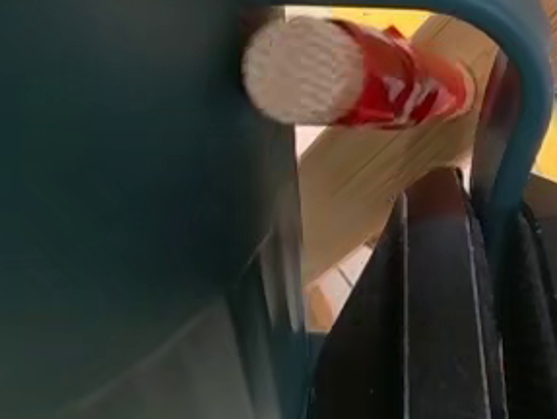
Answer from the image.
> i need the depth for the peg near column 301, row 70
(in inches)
2.8
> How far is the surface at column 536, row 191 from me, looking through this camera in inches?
3.2
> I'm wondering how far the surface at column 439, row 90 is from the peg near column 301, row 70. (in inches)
1.0
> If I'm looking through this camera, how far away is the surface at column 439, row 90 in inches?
3.5
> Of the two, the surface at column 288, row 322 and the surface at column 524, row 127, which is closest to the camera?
surface at column 524, row 127
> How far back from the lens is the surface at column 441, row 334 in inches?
2.6
